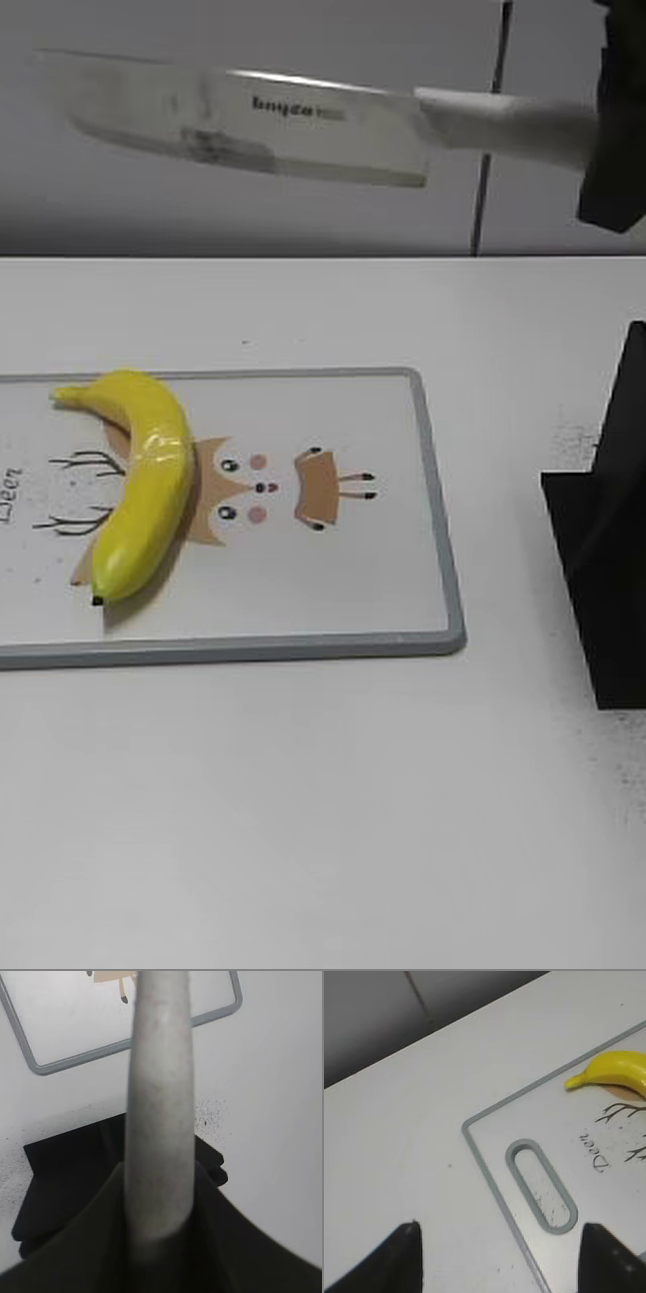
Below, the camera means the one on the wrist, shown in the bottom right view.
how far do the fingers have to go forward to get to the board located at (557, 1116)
345mm
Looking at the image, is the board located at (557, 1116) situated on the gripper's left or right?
right
